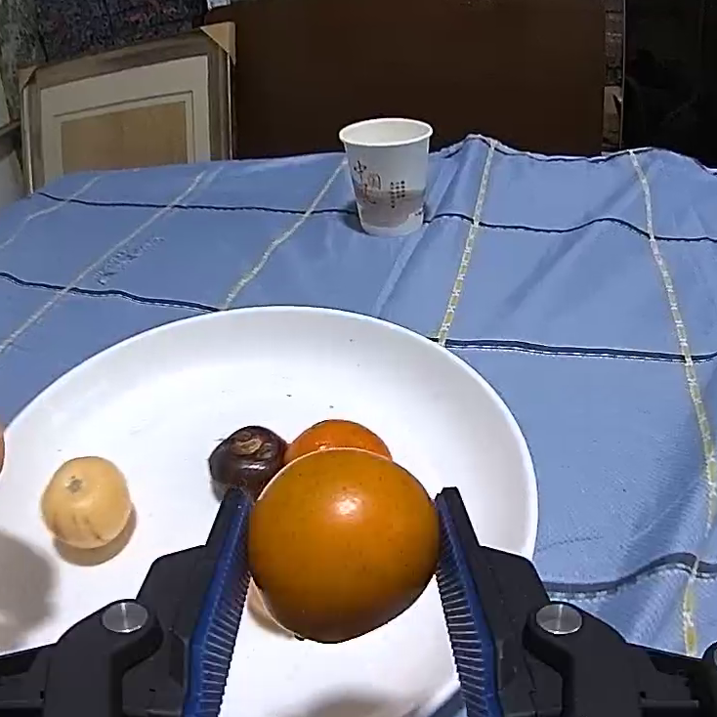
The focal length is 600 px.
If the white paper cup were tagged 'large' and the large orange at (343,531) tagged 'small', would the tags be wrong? no
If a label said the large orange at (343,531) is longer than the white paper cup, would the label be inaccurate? yes
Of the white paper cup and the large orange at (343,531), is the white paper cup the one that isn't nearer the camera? yes
